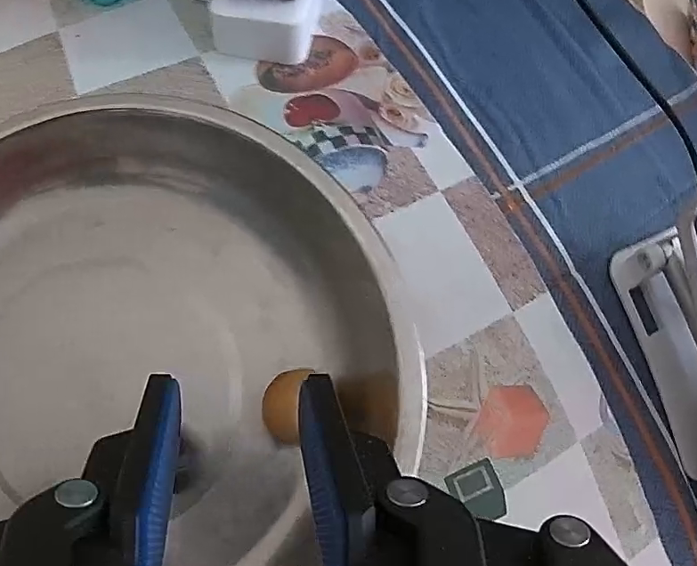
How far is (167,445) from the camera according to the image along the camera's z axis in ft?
0.32

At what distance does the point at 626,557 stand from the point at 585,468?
0.05m

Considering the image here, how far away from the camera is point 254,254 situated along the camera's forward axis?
0.22 meters

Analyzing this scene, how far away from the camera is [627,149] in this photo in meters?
0.27

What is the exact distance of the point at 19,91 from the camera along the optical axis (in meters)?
0.24

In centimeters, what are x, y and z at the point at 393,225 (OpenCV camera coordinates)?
(1.9, -2.4, 23.3)

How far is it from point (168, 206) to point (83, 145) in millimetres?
47

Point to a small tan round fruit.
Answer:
(287, 403)

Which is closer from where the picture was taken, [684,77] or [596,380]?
[596,380]

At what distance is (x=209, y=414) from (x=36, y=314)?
0.279ft

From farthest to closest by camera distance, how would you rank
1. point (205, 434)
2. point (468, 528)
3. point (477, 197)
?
1. point (477, 197)
2. point (205, 434)
3. point (468, 528)

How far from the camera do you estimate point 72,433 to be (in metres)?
0.19

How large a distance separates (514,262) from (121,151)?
0.581 feet

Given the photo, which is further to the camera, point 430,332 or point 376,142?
point 376,142

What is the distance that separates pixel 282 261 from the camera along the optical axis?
216 millimetres

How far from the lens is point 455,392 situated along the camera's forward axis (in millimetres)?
211

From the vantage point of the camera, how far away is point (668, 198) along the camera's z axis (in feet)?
0.85

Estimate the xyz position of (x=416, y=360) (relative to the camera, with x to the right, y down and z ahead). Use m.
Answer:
(0.023, 0.026, 0.180)
